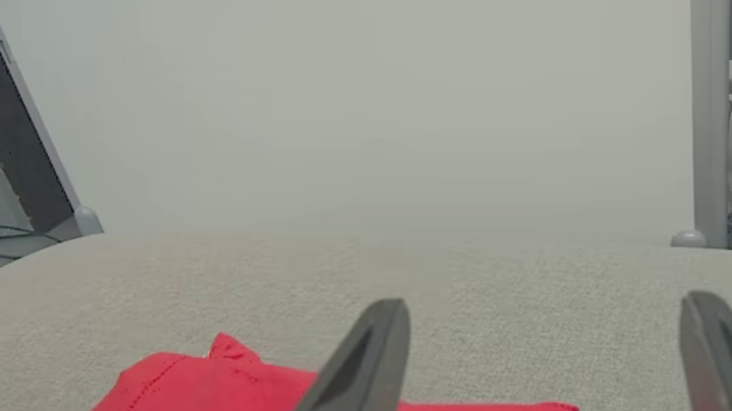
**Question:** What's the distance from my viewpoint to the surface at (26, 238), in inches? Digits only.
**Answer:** 66.9

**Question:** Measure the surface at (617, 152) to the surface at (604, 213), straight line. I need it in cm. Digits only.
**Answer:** 7.4

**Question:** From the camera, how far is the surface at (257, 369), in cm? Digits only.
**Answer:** 27.7

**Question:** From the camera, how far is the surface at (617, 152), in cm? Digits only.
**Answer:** 67.8

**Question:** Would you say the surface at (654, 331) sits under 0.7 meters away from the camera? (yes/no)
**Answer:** yes

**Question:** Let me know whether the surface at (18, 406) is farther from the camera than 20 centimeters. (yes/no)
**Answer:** yes

